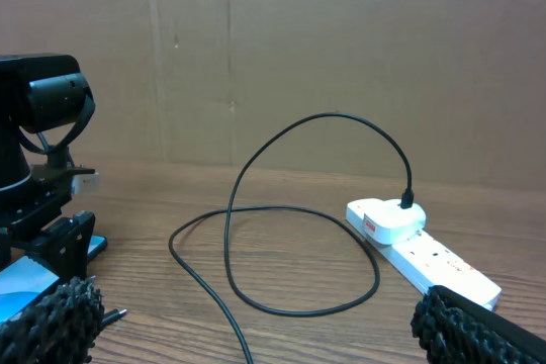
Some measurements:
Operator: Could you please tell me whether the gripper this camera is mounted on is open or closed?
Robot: It is open.
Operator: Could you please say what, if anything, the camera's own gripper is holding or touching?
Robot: Nothing.
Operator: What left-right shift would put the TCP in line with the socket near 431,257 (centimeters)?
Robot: right by 18.0
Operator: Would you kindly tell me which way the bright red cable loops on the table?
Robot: The cable is black, not red.
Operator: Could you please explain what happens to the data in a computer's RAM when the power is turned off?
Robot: Data in ordinary RAM is lost when the power is turned off.
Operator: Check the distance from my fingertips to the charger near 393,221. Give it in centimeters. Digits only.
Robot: 31.7
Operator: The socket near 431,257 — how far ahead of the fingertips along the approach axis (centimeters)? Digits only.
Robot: 22.0
